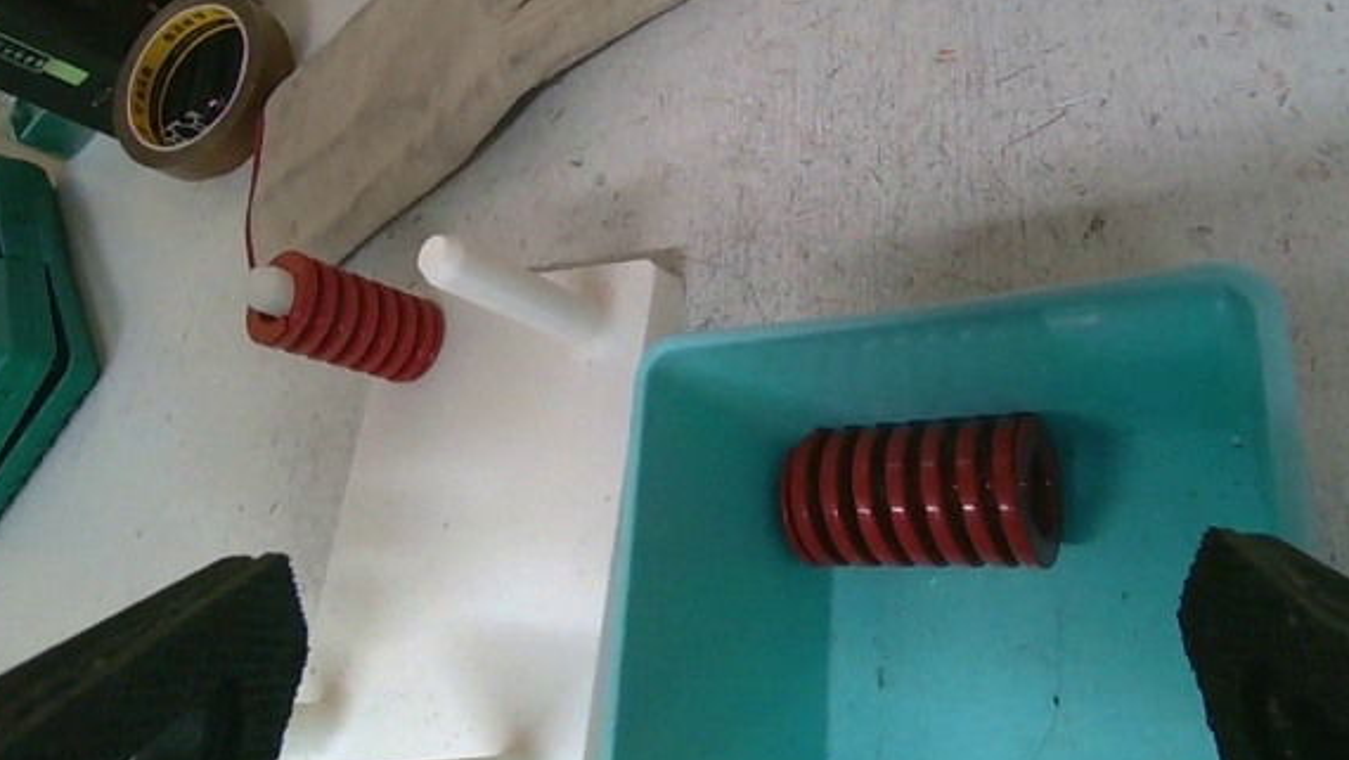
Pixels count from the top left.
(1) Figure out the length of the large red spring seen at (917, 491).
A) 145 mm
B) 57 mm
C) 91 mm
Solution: B
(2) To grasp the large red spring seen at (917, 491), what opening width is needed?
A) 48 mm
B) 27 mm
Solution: B
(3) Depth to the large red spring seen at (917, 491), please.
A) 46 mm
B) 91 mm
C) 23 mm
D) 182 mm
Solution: D
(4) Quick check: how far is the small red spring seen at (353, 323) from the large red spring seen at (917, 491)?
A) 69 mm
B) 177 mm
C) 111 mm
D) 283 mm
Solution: B
